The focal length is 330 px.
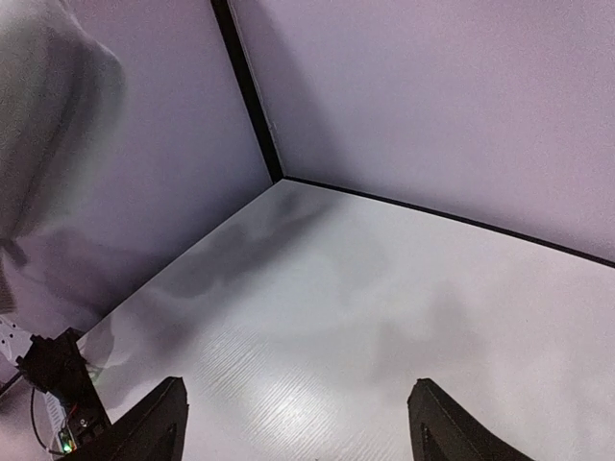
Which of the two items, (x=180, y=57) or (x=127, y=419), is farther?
(x=180, y=57)

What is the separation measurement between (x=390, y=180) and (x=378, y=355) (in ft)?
1.364

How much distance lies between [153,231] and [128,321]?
0.226m

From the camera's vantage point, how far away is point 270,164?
0.953m

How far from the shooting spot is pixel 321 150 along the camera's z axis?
2.666 ft

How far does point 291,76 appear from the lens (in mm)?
723

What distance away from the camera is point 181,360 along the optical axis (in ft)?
1.665

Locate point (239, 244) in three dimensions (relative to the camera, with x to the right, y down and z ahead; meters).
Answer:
(-0.134, 0.030, 0.738)

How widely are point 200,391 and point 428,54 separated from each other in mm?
665

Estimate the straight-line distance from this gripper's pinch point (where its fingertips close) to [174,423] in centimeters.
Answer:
4.0

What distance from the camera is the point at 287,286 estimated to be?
58.9cm

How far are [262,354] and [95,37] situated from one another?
0.697 metres

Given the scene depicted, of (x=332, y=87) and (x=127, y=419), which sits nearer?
(x=127, y=419)

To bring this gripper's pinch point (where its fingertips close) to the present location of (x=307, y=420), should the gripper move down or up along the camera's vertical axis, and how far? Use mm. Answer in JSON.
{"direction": "down", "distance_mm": 193}

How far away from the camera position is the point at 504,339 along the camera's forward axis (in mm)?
380

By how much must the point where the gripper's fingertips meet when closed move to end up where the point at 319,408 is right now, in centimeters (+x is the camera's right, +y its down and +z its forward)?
(2.7, 18.1, 29.5)

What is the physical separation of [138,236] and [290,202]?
1.260 ft

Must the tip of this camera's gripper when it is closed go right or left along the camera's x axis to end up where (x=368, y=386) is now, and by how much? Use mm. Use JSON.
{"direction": "right", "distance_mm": 91}

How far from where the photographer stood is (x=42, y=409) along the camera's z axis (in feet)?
1.481

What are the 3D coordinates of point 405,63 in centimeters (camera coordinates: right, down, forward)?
(19.1, -30.0, 51.9)

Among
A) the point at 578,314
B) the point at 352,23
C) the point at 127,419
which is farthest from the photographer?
the point at 352,23

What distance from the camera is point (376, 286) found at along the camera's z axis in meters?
0.534

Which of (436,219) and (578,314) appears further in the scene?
(436,219)

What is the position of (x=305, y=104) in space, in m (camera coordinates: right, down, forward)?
(0.015, -0.305, 0.752)

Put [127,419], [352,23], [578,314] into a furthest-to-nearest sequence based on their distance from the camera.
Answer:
1. [352,23]
2. [578,314]
3. [127,419]

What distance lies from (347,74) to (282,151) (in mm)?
352

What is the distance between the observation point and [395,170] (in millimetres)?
688
